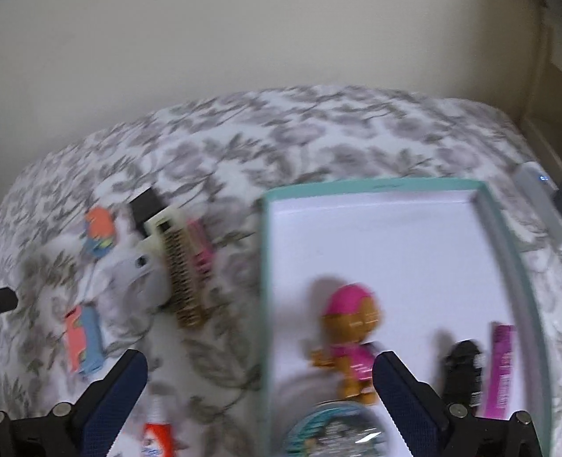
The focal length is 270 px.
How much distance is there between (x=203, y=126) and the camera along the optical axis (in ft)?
1.290

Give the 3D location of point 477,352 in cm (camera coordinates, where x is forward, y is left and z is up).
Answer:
(13.4, -13.6, -7.5)

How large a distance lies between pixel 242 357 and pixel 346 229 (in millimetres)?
142

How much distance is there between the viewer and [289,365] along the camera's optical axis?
17.9 centimetres

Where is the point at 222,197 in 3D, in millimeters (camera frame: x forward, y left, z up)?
(291, 63, 35)

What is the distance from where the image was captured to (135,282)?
23.9 centimetres

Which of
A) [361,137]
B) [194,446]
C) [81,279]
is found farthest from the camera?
[361,137]

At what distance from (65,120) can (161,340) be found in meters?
0.652

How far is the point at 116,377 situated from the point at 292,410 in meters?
0.136

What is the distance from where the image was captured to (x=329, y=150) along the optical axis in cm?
31.4

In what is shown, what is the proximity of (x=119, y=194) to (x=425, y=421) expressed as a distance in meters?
0.400

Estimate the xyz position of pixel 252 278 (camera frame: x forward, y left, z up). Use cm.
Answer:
(22.9, 2.4, -4.2)

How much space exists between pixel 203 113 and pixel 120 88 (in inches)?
8.96

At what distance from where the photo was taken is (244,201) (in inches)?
11.14

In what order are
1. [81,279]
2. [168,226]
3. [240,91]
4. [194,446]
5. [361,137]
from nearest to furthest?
[194,446] < [168,226] < [81,279] < [361,137] < [240,91]

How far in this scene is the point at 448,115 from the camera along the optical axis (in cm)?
34.9

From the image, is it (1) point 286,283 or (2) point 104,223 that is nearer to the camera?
(1) point 286,283

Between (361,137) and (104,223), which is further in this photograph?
(361,137)

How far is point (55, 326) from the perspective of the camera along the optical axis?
22.2cm

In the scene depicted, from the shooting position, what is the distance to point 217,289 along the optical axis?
226mm

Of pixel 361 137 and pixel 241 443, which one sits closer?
pixel 241 443

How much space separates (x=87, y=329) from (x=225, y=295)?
5.68 inches

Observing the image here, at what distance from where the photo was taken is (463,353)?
0.143m
